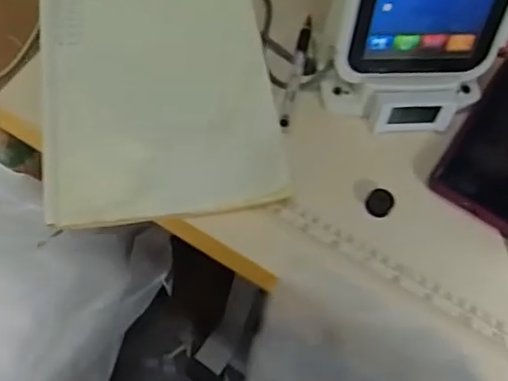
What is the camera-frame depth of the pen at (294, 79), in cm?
51.6
